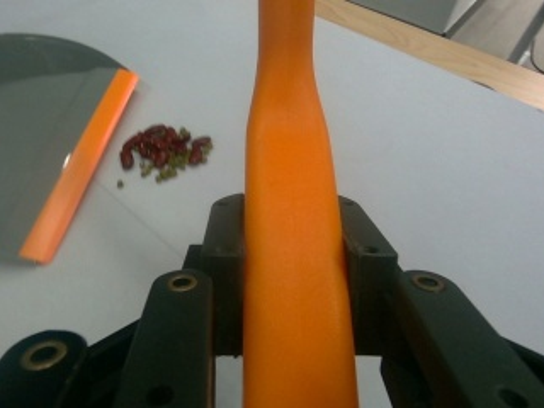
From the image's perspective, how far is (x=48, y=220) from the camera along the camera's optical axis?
0.219 m

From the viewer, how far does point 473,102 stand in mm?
329

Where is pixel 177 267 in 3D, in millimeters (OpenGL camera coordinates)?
(-55, -37, -213)

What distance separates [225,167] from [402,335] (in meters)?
0.205

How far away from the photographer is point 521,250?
239 millimetres

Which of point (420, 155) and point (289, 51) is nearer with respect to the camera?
point (289, 51)

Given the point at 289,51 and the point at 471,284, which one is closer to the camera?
the point at 289,51

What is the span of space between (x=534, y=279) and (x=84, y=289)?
0.857 feet

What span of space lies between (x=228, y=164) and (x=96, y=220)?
9.6 cm

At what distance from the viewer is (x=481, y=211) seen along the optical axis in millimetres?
256

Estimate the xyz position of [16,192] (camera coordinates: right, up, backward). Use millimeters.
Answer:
(-171, 7, -235)

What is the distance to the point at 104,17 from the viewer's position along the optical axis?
37.4 cm

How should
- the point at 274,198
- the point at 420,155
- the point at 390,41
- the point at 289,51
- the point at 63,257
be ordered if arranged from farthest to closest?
the point at 390,41, the point at 420,155, the point at 63,257, the point at 289,51, the point at 274,198

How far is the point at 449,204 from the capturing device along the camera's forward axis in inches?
10.10

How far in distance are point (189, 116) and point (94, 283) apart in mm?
149

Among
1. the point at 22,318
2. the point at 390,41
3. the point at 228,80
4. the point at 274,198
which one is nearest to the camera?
the point at 274,198

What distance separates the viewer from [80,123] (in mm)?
277

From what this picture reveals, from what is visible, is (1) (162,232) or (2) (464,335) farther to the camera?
(1) (162,232)

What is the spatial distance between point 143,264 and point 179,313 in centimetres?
16.2

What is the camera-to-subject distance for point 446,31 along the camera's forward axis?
65.71 inches

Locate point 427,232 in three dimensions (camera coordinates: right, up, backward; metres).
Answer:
(0.099, -0.018, -0.242)

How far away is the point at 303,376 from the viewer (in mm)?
70

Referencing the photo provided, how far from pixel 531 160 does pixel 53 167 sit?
1.153 feet
